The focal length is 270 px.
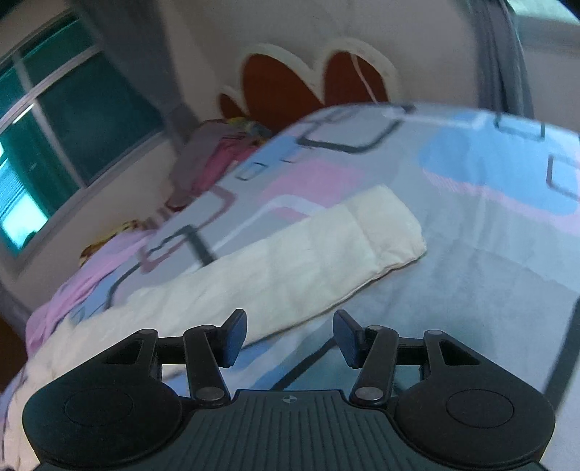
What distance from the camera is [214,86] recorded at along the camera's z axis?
1.610 meters

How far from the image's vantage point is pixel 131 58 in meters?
1.161

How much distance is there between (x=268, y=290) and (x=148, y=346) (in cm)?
22.1

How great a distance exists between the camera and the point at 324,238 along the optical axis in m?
0.308

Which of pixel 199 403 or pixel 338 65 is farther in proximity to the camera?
pixel 338 65

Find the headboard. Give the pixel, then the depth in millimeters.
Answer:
(312, 83), 984 millimeters

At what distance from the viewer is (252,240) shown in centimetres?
37.6

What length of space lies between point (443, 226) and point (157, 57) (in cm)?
192.0

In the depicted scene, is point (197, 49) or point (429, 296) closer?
point (429, 296)

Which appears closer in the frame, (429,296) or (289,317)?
(429,296)

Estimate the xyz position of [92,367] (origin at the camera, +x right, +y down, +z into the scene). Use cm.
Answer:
(-5.7, 3.3, 5.7)

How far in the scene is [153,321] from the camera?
317 millimetres

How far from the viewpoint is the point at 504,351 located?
147mm

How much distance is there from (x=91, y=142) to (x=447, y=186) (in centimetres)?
193.9

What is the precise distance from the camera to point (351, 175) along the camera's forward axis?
39.7 cm

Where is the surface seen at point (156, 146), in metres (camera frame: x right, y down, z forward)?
(-0.924, -0.715, 1.573)

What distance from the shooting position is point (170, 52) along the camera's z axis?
131.8cm
